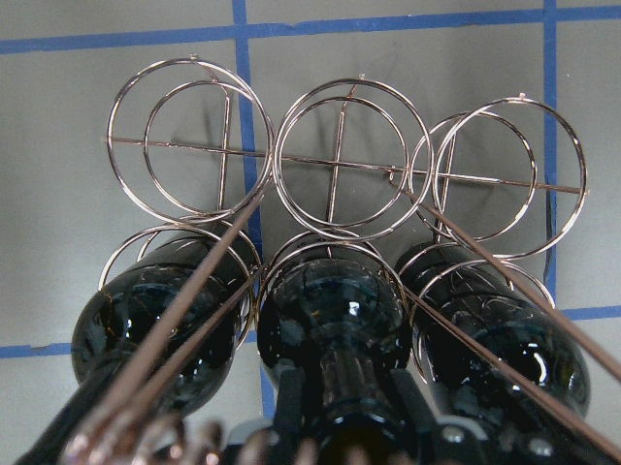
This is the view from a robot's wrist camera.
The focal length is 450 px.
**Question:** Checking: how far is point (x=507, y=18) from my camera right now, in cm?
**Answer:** 33.7 centimeters

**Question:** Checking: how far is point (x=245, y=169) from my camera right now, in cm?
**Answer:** 34.5 centimeters

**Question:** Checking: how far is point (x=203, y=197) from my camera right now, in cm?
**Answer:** 34.8 centimeters

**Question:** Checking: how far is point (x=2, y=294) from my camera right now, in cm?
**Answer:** 35.5 centimeters

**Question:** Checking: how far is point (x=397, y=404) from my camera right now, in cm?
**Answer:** 13.1 centimeters

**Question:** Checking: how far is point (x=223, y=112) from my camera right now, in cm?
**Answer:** 34.0 centimeters

